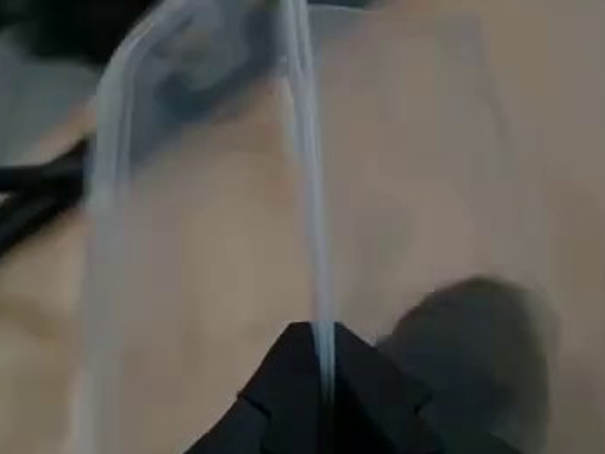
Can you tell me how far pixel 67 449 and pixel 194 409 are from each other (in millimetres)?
107

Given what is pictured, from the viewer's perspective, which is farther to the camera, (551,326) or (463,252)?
(463,252)

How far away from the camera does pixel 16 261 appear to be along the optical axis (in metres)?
0.516

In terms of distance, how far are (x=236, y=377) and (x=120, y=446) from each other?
0.085 m

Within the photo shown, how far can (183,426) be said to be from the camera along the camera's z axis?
1.002ft

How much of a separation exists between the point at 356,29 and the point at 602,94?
6.96 inches

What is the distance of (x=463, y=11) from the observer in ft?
1.167

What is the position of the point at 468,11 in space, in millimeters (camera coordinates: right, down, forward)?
(99, -129, 353)

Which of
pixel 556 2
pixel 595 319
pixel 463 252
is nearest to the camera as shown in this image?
pixel 595 319

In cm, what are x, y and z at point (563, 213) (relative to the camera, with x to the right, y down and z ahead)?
(11.3, -0.5, 25.5)

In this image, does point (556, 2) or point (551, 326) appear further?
point (556, 2)

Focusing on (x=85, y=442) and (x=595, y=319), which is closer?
(x=595, y=319)

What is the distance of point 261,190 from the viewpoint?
0.352 metres

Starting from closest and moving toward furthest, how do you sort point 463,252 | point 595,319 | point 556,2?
point 595,319 → point 463,252 → point 556,2

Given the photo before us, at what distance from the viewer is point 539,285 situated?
0.245 m

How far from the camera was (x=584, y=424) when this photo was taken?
20.9 centimetres

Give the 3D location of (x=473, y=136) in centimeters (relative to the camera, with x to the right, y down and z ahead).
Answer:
(8.8, -4.6, 30.2)

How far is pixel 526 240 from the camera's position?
0.258 meters

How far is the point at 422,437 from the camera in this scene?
0.207 ft

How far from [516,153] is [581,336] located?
9.7 cm

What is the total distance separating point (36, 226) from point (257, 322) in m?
0.319

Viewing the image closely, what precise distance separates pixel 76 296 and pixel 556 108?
0.352 meters

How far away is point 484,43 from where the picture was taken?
334 millimetres
